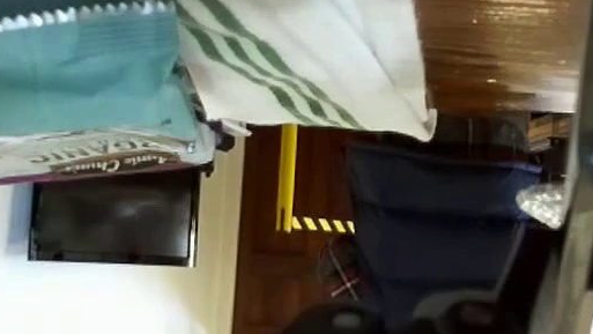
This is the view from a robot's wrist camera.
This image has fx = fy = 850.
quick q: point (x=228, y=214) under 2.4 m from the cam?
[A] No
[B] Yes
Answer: A
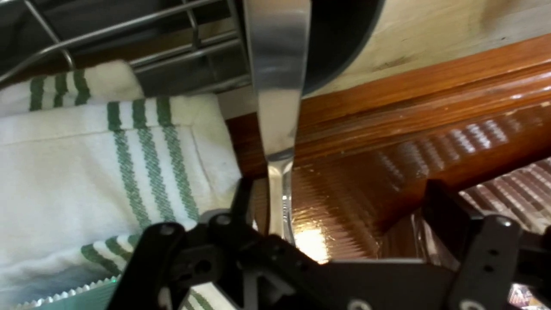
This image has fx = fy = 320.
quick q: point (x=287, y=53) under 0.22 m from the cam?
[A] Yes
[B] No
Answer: A
